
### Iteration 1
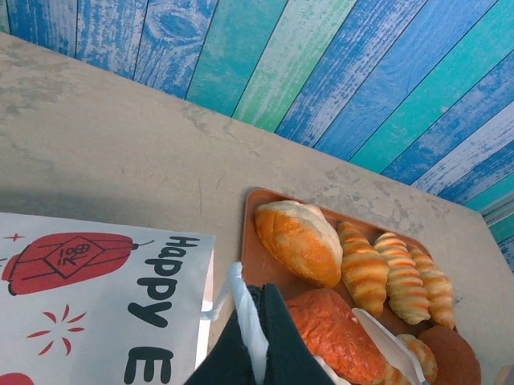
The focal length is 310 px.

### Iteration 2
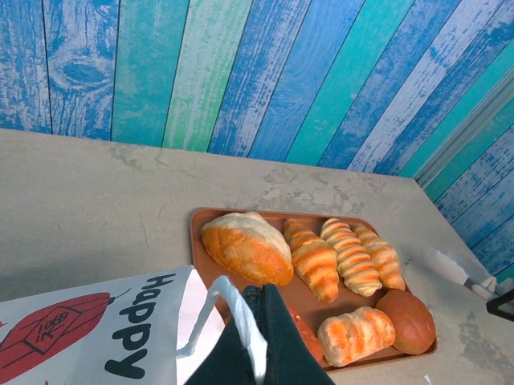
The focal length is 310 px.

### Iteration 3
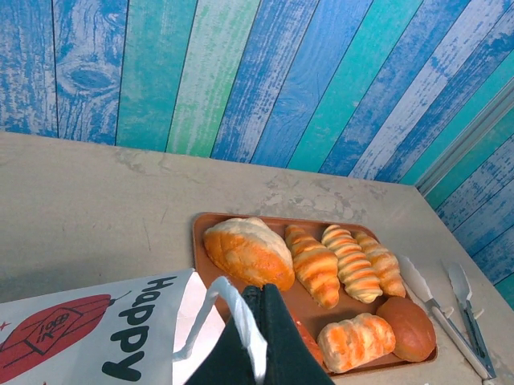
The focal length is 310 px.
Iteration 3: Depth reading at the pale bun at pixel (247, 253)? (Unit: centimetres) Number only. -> 44.1
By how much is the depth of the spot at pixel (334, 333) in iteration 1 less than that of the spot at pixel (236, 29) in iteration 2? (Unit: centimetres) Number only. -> 19.8
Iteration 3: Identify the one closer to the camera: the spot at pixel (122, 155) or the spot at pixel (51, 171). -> spot at pixel (51, 171)
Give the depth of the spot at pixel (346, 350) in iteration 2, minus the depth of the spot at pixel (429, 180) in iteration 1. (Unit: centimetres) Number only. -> -36.6
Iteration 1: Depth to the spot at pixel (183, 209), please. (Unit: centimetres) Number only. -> 42.8
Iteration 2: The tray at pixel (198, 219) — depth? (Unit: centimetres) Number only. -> 50.9
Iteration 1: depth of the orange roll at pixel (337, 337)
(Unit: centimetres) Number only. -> 31.6
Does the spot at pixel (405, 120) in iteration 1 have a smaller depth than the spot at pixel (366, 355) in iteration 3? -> nope
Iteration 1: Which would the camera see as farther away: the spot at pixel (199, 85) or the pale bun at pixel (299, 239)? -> spot at pixel (199, 85)
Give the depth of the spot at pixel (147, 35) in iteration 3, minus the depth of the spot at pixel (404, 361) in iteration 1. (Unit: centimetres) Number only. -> 17.4
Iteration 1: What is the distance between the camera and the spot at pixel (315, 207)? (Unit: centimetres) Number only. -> 45.7
